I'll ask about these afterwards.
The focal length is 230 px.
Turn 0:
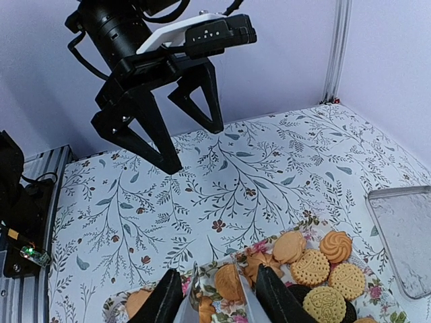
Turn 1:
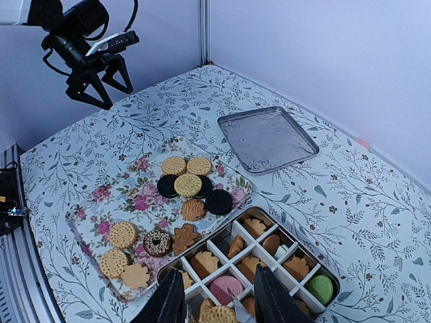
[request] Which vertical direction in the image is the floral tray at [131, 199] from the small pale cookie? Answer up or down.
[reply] up
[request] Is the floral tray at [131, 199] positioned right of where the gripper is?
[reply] no
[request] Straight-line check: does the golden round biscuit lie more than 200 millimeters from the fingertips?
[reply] yes
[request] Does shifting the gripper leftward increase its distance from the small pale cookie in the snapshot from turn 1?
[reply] no
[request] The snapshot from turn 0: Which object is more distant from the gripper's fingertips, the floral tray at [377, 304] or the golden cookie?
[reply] the floral tray
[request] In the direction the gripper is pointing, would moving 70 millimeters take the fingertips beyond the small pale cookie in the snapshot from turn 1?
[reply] no
